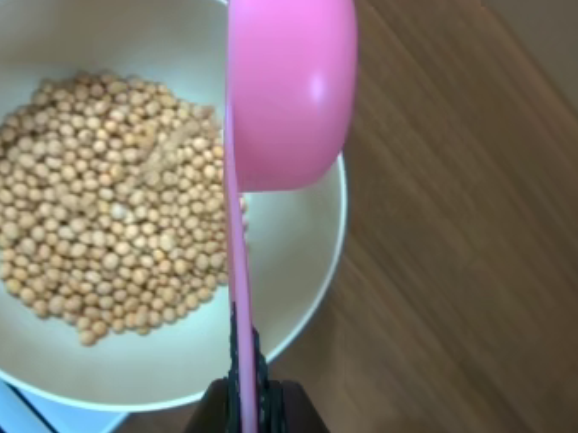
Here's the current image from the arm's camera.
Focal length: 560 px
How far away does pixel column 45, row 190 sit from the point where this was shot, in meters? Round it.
0.24

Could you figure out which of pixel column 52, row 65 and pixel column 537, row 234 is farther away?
pixel column 537, row 234

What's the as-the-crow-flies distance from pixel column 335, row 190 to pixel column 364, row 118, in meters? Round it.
0.15

